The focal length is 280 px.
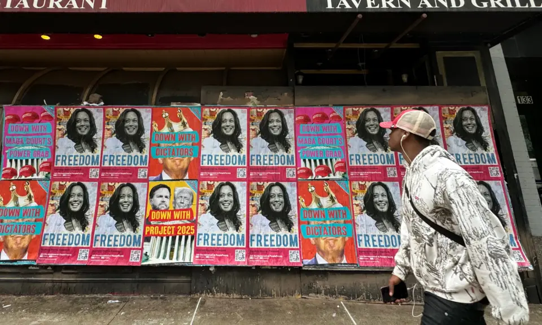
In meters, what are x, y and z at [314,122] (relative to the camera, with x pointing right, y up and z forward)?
(0.82, 0.75, 5.20)

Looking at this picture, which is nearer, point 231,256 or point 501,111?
point 231,256

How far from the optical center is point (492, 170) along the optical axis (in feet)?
16.5

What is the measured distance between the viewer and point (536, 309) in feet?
14.9

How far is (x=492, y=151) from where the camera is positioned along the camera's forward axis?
5.12 metres

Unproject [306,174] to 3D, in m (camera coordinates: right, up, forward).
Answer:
(0.63, -0.21, 4.96)

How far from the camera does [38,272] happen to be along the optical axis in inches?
190

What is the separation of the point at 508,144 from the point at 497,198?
119 centimetres

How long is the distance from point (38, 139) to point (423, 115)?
6316 mm

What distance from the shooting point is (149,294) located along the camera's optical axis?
15.6 ft

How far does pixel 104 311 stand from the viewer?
4.18m

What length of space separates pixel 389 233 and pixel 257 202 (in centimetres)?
235

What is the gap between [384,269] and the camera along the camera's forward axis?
15.3 feet

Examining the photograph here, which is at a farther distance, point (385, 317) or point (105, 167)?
point (105, 167)

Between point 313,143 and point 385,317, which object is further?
point 313,143

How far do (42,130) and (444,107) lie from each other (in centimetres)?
765

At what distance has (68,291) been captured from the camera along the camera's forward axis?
478 cm

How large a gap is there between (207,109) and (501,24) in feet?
18.6

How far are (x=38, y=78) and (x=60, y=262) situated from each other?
400 centimetres

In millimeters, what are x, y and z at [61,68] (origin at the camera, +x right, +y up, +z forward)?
(-4663, 2096, 6141)

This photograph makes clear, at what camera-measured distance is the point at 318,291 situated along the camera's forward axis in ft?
15.3
